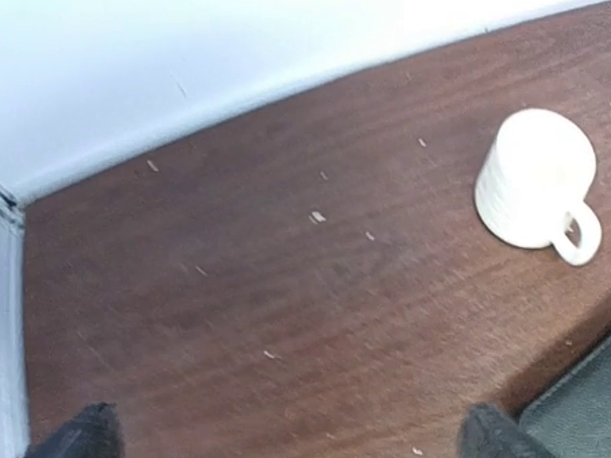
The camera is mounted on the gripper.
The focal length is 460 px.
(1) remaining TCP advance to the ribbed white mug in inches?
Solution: 9.9 inches
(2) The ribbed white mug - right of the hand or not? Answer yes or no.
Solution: yes
